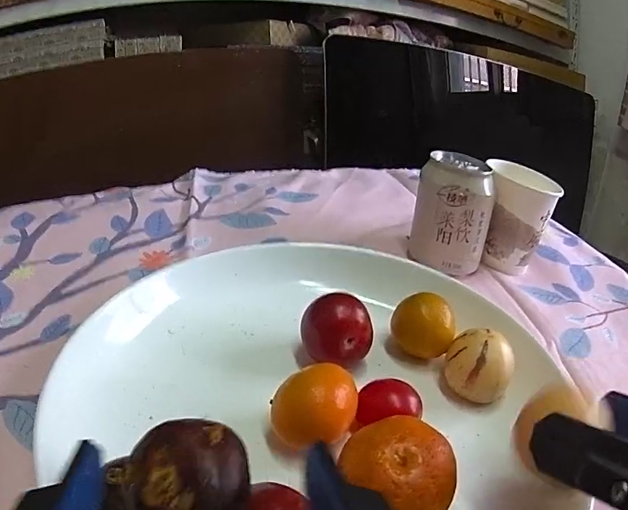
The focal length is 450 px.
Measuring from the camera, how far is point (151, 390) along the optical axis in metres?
0.20

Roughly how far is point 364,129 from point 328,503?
103.8 cm

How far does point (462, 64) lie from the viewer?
106.2 centimetres

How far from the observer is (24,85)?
0.82 meters

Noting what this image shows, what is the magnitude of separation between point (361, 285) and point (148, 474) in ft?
0.69

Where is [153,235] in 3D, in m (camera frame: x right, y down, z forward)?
(-0.135, -0.019, 0.363)

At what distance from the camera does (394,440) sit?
5.71 inches

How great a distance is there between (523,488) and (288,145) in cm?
100.4

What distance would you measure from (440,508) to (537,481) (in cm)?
7.5

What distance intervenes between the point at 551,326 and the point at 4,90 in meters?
1.09

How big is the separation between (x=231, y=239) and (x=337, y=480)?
0.965 feet

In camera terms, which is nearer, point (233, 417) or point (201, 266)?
point (233, 417)

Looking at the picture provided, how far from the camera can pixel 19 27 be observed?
81.8 centimetres

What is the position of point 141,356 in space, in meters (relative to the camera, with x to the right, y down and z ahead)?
(-0.089, 0.052, 0.215)

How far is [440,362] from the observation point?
0.25m

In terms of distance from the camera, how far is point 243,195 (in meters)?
0.46

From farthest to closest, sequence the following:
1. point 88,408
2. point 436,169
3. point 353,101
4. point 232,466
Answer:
point 353,101, point 436,169, point 88,408, point 232,466

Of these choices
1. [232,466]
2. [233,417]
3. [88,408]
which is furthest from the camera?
[233,417]

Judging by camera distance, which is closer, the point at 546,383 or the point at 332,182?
the point at 546,383

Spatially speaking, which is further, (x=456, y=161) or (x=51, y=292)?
(x=456, y=161)

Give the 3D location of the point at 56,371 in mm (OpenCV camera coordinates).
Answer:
(-113, 50, 168)

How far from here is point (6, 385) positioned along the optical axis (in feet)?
0.63

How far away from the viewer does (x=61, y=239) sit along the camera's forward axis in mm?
348
